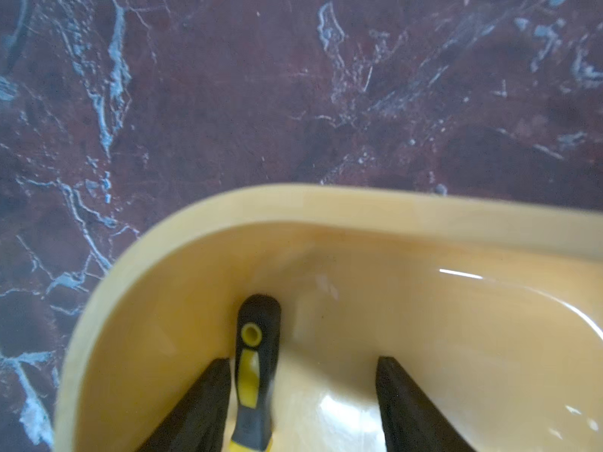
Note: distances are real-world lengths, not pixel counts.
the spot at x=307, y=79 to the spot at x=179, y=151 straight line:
66 mm
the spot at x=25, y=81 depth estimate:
140 mm
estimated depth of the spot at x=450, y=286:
91 mm
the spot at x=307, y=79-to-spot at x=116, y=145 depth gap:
22 mm
